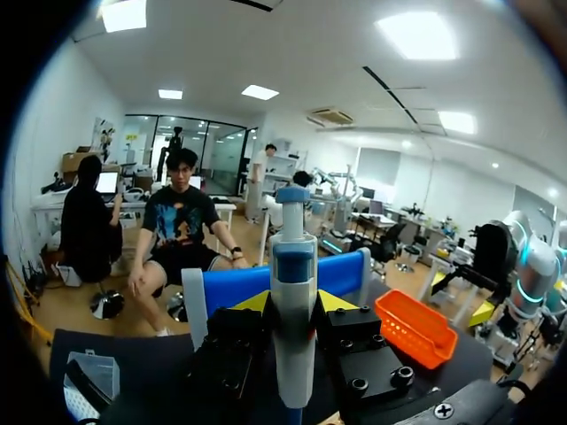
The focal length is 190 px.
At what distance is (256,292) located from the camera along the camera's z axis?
0.199 meters

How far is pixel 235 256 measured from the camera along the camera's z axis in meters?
1.081

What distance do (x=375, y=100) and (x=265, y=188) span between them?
3.233 m

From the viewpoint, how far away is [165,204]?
1031 millimetres

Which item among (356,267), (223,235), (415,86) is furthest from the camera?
(415,86)

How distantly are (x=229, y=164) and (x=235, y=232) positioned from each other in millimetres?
3191

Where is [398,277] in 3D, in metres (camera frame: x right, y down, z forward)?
(1.614, 0.852, 2.451)

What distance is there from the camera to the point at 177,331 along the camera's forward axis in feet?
3.330

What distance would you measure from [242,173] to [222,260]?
4.888 m

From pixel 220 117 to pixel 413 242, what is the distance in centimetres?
600.9

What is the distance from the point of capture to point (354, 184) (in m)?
3.293

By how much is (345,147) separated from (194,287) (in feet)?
21.234

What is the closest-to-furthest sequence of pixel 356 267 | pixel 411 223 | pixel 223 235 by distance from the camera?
pixel 356 267, pixel 223 235, pixel 411 223

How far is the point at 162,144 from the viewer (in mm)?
4142

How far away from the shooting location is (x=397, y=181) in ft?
16.004

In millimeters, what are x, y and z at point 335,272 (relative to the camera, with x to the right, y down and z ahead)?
(65, 76, 272)

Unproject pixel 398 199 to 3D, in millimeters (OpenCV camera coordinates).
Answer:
(3107, -645, 4871)

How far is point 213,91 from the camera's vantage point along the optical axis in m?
3.008

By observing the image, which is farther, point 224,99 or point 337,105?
point 224,99

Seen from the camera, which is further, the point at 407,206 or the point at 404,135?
the point at 407,206

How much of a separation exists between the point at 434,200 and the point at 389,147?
1987 millimetres

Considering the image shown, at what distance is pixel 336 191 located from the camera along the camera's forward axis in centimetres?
280.2
